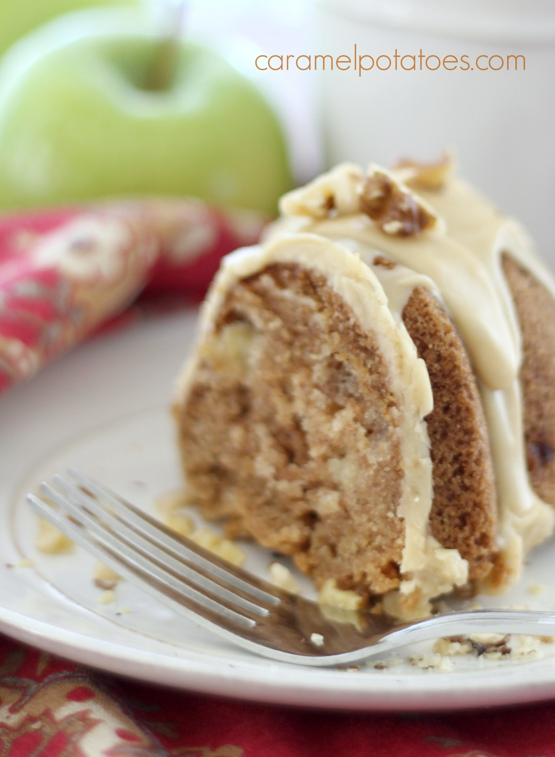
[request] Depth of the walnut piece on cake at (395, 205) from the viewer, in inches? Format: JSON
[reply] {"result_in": 10.1}
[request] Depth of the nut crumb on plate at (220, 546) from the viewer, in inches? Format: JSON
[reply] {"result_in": 10.7}
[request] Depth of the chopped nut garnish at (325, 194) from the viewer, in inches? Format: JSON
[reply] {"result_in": 10.5}
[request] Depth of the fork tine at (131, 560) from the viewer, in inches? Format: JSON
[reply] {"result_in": 9.7}
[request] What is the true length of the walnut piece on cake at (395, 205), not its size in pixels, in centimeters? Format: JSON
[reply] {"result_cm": 1.6}
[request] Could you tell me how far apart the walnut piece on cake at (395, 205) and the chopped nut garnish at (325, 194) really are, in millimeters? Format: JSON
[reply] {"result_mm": 17}
